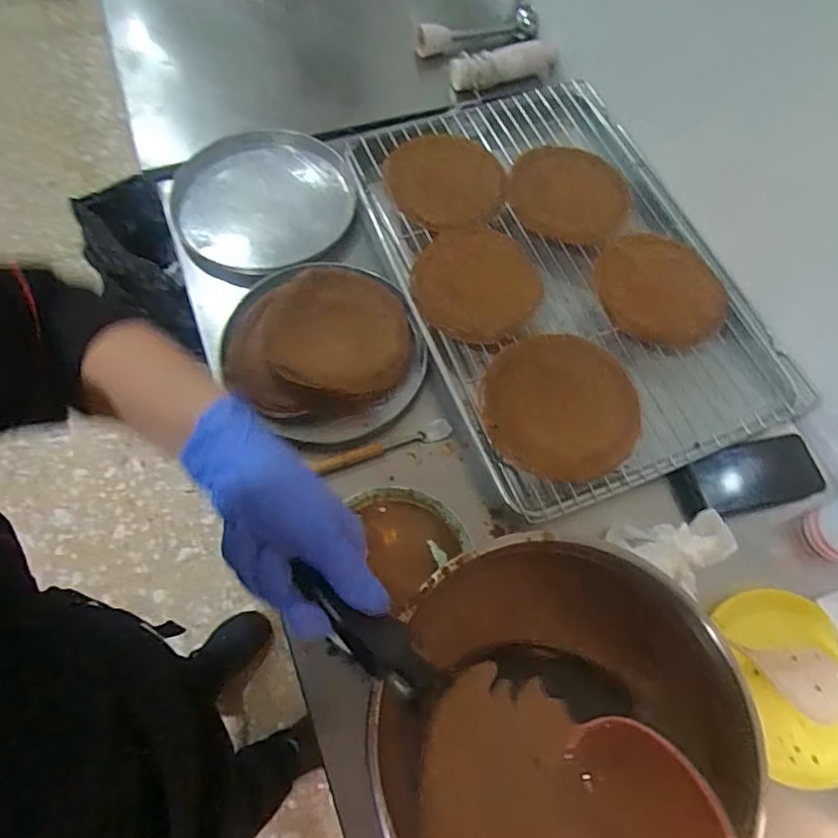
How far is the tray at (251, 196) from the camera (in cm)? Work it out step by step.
Endpoints: (169, 204), (357, 204)
Physical size ~ 26.8 cm
Size in pixels = 357 - 169 = 188 px
Focal length ~ 560 px
Depth = focal length * physical size / size in pixels = 560 * 26.8 / 188 = 79.8 cm
